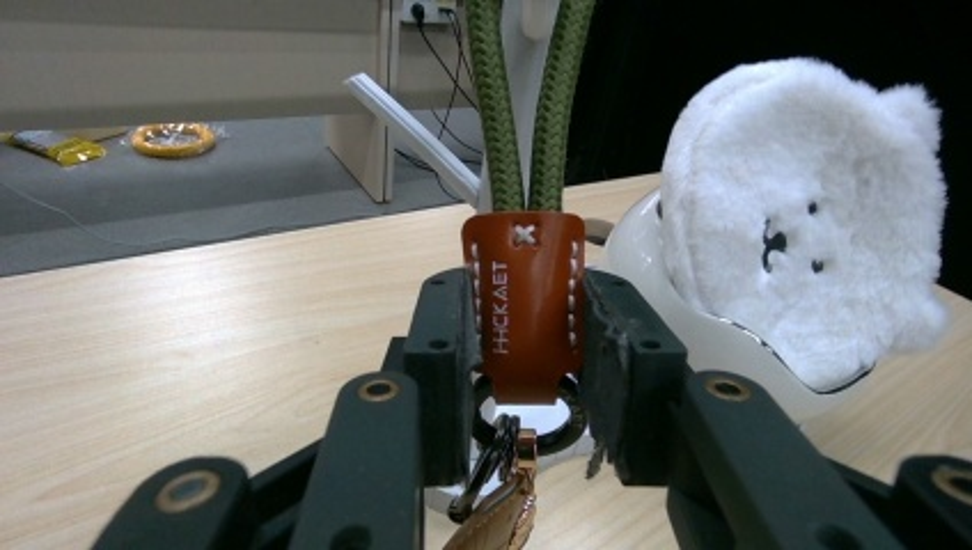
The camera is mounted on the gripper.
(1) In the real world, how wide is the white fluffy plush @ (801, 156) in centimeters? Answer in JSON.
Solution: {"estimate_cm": 12.4}
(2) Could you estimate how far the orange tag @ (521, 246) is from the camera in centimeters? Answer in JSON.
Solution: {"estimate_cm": 9.6}
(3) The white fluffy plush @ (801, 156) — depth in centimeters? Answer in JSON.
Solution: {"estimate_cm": 21.3}
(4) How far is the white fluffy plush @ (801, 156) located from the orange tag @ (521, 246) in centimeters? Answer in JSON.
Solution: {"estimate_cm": 17.9}
